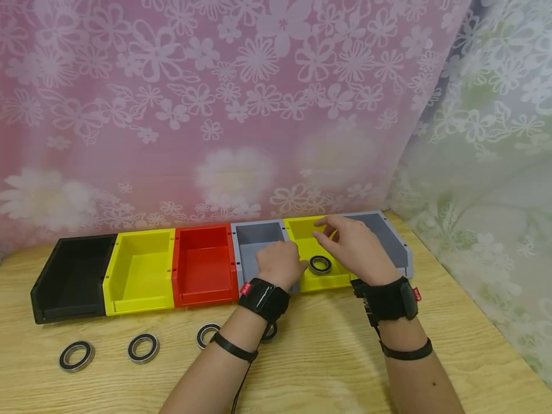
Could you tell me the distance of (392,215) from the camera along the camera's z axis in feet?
2.643

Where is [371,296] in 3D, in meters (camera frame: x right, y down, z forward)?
(0.134, 0.140, 0.399)

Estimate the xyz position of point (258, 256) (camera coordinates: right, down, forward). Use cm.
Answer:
(-3.1, 9.9, 49.8)

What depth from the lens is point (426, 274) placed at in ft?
2.175

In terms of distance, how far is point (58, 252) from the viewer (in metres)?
0.534

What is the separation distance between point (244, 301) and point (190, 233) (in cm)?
26.0

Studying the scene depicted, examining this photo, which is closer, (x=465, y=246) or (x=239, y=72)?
(x=239, y=72)

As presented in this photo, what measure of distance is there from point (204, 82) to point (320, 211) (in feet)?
1.405

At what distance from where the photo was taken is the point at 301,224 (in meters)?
0.652

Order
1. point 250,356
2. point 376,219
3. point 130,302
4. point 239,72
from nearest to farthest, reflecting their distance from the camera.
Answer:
point 250,356, point 239,72, point 130,302, point 376,219

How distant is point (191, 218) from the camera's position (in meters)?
0.644

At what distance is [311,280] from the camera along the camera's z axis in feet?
1.856

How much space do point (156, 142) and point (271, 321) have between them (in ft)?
1.289

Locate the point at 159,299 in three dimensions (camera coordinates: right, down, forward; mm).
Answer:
(-220, 195, 508)

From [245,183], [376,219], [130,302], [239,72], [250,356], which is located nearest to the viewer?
[250,356]

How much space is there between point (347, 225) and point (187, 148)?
327 mm

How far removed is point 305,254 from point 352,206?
7.78 inches

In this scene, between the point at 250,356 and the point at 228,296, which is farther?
the point at 228,296

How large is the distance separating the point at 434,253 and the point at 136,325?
685mm

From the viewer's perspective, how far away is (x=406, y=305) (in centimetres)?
38.3

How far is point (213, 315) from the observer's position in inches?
21.03

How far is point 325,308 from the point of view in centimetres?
56.8
